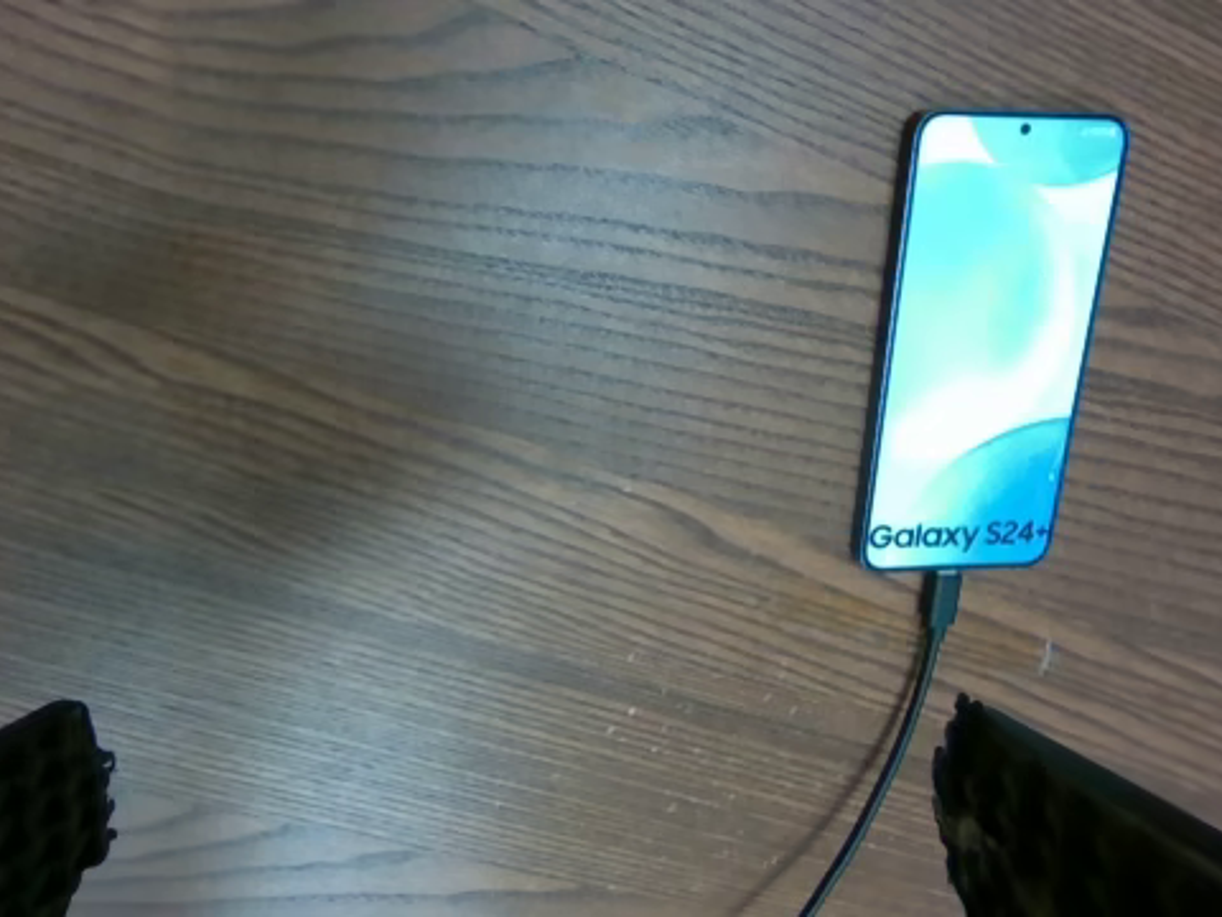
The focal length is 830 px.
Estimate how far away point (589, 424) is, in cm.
28.1
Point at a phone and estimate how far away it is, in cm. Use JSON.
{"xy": [1004, 217], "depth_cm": 27.2}
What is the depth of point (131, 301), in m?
0.252
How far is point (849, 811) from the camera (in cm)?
33.7
